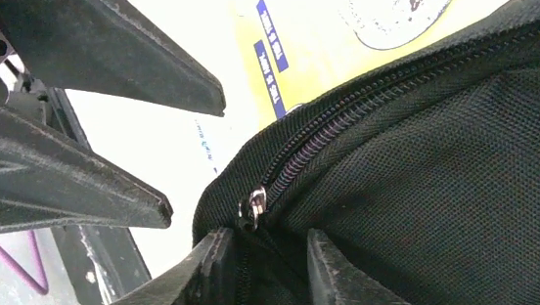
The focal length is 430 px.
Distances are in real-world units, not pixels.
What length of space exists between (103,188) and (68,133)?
1.228ft

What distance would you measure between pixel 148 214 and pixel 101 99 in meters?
0.318

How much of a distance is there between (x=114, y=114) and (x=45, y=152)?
29.5cm

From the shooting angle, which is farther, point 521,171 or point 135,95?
point 135,95

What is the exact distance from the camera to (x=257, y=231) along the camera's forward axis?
14.8 centimetres

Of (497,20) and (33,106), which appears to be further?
(33,106)

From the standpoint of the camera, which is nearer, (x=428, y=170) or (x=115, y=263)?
(x=428, y=170)

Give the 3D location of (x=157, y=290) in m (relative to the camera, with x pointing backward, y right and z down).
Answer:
(-0.087, -0.024, 0.029)

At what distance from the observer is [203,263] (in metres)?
0.103

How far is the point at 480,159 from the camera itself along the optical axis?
116mm

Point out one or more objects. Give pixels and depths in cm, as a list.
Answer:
- zipper (256, 204): 14.3 cm

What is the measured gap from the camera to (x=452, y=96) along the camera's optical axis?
0.117 m

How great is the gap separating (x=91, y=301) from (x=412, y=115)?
1.260 ft

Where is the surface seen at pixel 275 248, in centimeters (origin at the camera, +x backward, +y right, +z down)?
(-15.1, 0.2, 3.5)

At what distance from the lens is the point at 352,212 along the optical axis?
139mm

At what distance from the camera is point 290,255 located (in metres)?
0.150

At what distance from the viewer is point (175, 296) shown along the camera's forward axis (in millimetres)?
83

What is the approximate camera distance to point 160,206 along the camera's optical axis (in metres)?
0.111
